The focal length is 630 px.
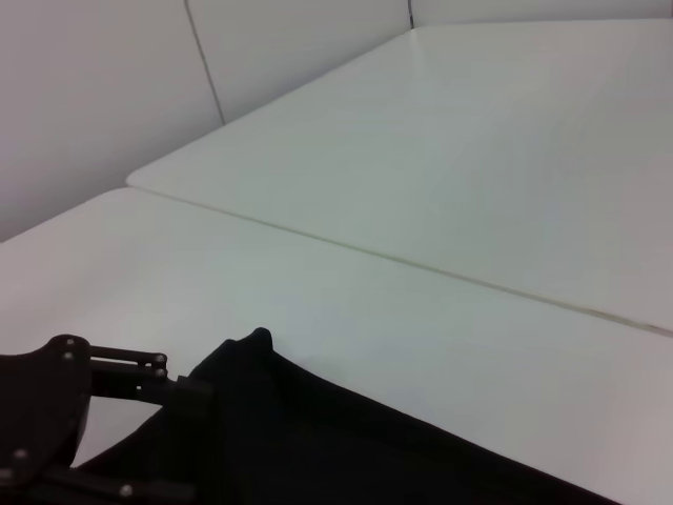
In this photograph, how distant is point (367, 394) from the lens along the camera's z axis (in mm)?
353

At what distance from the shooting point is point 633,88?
64.7 centimetres

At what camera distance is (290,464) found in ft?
1.040

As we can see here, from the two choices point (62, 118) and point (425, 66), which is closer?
point (62, 118)

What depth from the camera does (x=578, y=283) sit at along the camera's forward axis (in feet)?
1.306

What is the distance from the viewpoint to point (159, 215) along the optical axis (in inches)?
24.86

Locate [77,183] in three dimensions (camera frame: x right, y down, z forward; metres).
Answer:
(-0.314, -0.085, 0.760)

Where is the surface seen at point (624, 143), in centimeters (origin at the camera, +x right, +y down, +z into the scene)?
(24.0, -9.5, 55.0)

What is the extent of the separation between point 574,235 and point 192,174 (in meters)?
0.428

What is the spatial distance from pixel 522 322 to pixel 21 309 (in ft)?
1.295

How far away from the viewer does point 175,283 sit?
50.5 centimetres

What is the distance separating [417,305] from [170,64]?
21.14 inches

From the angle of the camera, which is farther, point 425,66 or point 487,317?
point 425,66

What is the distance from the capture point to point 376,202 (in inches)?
21.78

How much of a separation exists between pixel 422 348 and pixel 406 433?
68 millimetres

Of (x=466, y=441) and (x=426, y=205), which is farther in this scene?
(x=426, y=205)

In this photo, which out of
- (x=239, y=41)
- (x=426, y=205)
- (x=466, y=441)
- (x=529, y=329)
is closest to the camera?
(x=466, y=441)

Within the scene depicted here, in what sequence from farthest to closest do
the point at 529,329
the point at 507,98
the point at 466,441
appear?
the point at 507,98
the point at 529,329
the point at 466,441

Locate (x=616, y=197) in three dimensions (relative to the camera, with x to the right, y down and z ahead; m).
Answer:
(0.203, -0.043, 0.477)

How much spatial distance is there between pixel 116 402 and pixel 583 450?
266mm

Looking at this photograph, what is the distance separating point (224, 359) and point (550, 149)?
349 millimetres

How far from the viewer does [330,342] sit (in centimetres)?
39.9

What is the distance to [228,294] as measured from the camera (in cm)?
47.5
